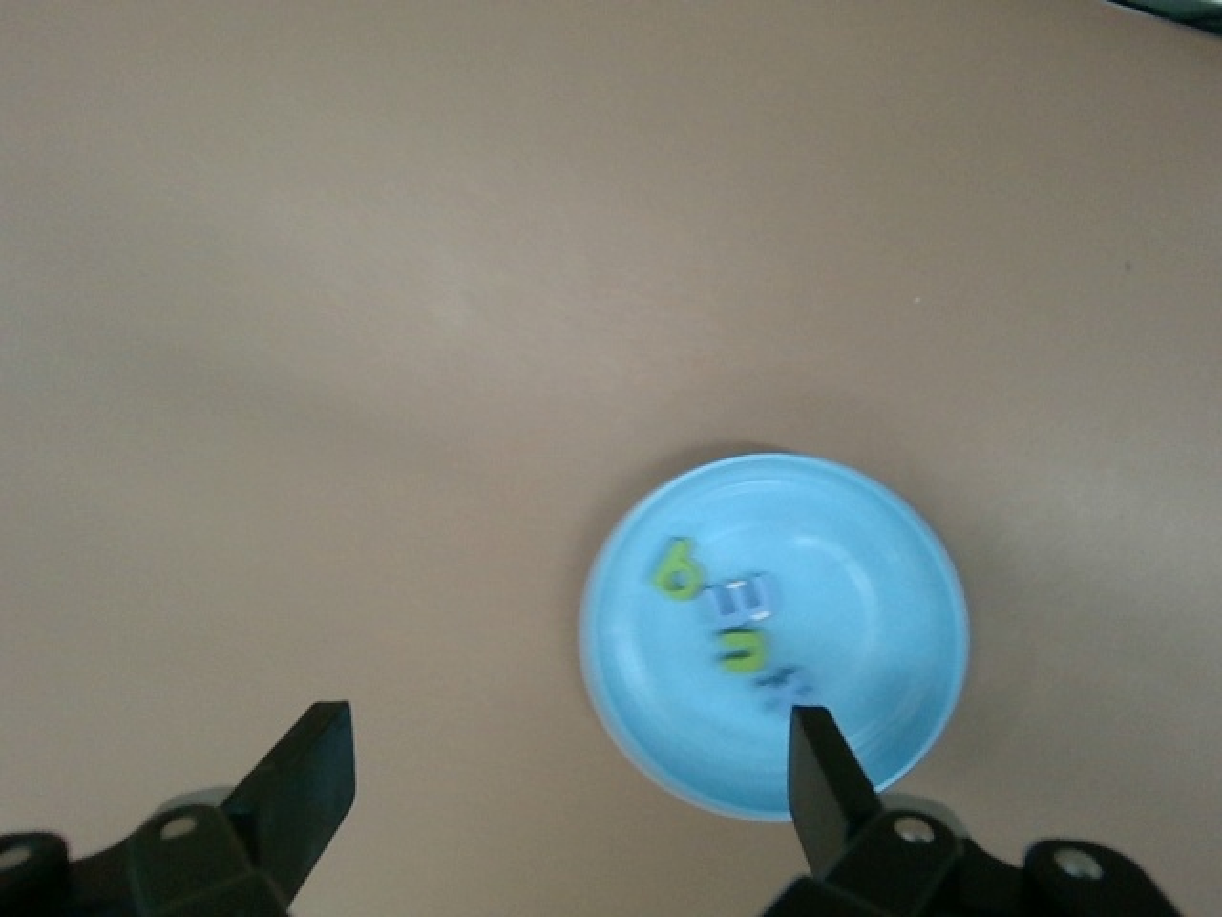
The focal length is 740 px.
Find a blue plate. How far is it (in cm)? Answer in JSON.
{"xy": [770, 583], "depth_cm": 41.0}
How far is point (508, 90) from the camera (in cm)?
41.6
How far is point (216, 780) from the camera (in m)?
0.473
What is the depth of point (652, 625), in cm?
42.3
